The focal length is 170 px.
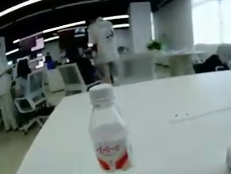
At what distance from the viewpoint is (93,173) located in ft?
1.05

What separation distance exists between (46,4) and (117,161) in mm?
5556

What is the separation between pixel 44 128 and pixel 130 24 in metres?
5.50

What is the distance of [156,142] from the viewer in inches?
15.22

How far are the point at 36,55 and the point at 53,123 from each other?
9.954 ft

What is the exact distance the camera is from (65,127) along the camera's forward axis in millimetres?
585

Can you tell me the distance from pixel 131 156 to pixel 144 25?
5861mm

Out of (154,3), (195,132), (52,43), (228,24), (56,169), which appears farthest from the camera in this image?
(154,3)

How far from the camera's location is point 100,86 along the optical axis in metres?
0.23

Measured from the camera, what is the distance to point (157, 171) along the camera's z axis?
288mm

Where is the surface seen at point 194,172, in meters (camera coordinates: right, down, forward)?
(0.135, 0.153, 0.256)

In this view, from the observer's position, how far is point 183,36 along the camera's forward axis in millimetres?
4853

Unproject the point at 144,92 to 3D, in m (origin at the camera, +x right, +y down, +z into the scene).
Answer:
(0.137, 0.029, 0.820)

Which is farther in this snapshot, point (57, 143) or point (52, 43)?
point (52, 43)

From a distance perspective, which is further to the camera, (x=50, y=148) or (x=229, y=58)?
(x=229, y=58)

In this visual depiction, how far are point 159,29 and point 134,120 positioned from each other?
6.65 meters

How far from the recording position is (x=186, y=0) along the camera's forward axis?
436.6 cm

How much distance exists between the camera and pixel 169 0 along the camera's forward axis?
5447 mm

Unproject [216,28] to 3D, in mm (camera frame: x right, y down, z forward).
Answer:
(2176, -1394, 3258)

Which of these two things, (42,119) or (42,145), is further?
(42,119)

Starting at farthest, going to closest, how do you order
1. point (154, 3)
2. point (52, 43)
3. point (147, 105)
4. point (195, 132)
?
point (154, 3)
point (52, 43)
point (147, 105)
point (195, 132)

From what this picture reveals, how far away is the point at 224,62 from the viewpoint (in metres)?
2.44

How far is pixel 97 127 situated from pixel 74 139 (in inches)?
11.73
